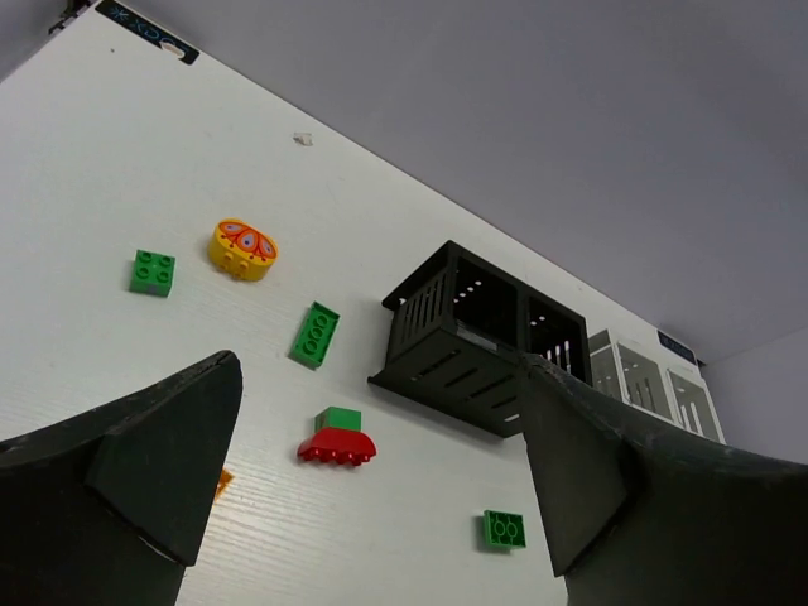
Picture a shutter sliding down over the image from the top. Which gets covered first: the green lego at <153, 272> or the red arched lego at <337, 445>? the green lego
Which horizontal direction in the camera image points from the green lego at <153, 272> toward the red arched lego at <337, 445>: left or right? right
If a horizontal line sweeps down the photo from its top edge, which would it touch first, the red arched lego at <337, 445> or the green lego at <153, 272>? the green lego
Moving sideways at a steady speed, the green lego at <153, 272> would exit the picture quickest by heading which way, right or left? left
Tap the small lime plastic brick at <503, 527> on its side farthest from the red arched lego at <337, 445>. Does it scoot right or left as the camera sees it? left
